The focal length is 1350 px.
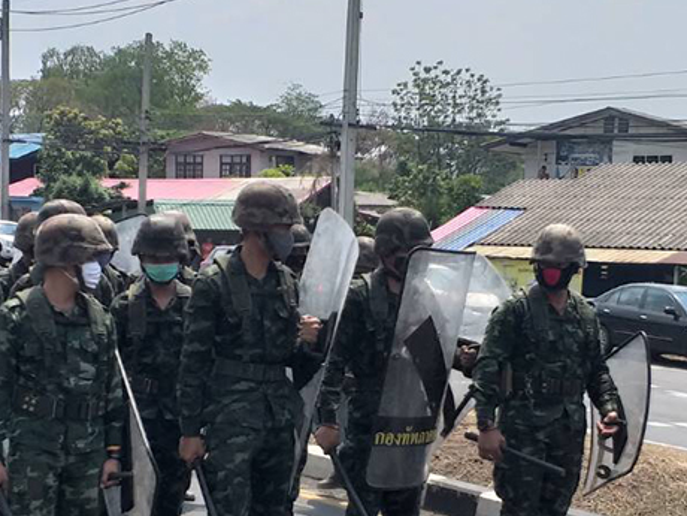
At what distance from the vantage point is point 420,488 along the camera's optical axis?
5.65 metres

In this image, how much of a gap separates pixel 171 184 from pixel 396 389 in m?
50.8

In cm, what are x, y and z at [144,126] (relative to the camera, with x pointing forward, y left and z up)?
(3679, 543, 358)

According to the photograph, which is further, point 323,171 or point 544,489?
point 323,171

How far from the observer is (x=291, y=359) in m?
5.33

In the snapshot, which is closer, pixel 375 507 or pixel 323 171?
pixel 375 507

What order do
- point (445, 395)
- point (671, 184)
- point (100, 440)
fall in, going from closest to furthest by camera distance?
1. point (100, 440)
2. point (445, 395)
3. point (671, 184)

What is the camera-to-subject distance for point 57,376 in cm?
494

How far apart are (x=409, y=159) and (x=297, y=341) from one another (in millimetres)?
54794

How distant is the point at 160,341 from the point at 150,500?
1.09 metres

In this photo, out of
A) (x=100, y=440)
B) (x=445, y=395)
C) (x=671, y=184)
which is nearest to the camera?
(x=100, y=440)

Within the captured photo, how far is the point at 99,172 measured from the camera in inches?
2021

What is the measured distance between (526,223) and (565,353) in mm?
29959

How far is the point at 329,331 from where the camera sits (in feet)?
17.5

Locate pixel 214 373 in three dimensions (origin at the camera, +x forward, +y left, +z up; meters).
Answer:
(5.23, 0.50, -0.45)

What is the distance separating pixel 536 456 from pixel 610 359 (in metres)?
0.70

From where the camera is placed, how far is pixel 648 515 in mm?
7715

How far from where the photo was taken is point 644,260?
29917mm

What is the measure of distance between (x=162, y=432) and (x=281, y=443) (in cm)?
114

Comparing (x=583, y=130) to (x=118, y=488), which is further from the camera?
(x=583, y=130)

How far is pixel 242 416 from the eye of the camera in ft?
16.9

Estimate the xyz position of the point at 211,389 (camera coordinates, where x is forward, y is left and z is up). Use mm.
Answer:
(5218, 513, -510)

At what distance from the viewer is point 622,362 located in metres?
6.31
